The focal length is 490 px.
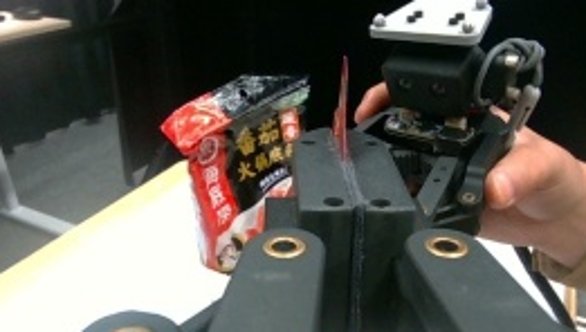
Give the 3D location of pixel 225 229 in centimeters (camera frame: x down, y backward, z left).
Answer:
(6.0, -45.2, 6.2)

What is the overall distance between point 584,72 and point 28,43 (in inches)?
51.48

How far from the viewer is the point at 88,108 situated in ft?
8.879

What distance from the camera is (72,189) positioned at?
2038 mm

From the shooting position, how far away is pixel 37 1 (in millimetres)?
2311

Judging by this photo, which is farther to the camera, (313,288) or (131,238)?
(131,238)

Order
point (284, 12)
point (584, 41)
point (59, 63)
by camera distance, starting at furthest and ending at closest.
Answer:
1. point (59, 63)
2. point (284, 12)
3. point (584, 41)

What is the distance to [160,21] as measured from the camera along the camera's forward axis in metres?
1.519

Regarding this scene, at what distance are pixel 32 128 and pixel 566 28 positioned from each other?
92.91 inches

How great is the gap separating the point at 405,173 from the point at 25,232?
1853 millimetres

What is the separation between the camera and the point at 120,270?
0.534m

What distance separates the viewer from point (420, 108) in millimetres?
264

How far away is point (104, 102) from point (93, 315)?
2.513 m

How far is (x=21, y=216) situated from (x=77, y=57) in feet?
3.562

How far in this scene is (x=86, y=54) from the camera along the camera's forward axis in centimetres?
261.6

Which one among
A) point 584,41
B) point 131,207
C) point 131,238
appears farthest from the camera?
point 584,41

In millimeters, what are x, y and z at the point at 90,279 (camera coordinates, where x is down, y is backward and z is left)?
(123, -522, 217)

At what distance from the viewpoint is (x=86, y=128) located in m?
2.634

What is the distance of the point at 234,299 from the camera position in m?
0.065

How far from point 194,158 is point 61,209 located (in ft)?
5.583

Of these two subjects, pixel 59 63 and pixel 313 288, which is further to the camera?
pixel 59 63

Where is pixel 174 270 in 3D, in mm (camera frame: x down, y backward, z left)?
(116, -536, 131)

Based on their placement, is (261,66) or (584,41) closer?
(584,41)
